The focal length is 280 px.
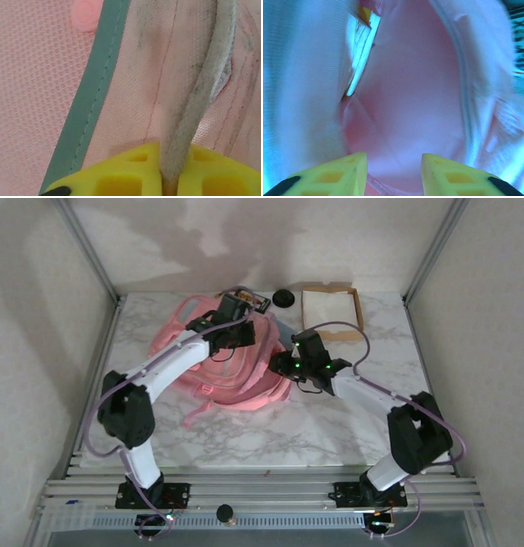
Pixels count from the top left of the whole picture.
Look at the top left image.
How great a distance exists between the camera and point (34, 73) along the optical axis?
129mm

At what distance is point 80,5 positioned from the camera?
0.118m

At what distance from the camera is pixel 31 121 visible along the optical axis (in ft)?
0.432

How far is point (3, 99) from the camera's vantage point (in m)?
0.134

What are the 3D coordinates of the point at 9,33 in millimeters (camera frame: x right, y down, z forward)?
(-54, -29, 131)

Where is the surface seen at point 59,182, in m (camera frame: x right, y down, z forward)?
(-0.017, 0.020, 0.072)

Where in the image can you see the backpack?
(17, 22)

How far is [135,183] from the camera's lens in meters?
0.073

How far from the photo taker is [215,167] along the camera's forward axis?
73 mm

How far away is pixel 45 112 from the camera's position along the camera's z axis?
0.129 m

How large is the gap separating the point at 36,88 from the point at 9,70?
15 mm

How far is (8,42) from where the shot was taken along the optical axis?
13.1cm

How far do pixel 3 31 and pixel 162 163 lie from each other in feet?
0.323

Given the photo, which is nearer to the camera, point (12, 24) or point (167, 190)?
point (167, 190)

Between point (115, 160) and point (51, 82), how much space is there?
0.060 m
